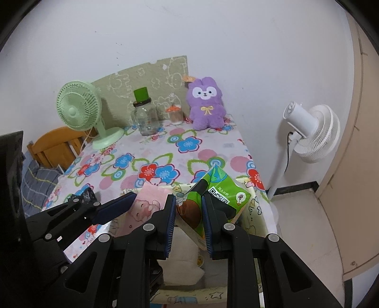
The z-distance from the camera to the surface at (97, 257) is 5 centimeters.
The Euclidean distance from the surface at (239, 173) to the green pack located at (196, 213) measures 26 centimeters.
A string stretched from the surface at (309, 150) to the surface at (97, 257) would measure 68 centimeters.
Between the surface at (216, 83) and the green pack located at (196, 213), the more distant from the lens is the surface at (216, 83).
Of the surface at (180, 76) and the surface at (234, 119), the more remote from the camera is the surface at (234, 119).
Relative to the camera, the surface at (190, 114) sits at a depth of 53 centimeters.
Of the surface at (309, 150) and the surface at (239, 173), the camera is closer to the surface at (239, 173).
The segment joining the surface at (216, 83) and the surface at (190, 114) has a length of 19 centimeters.
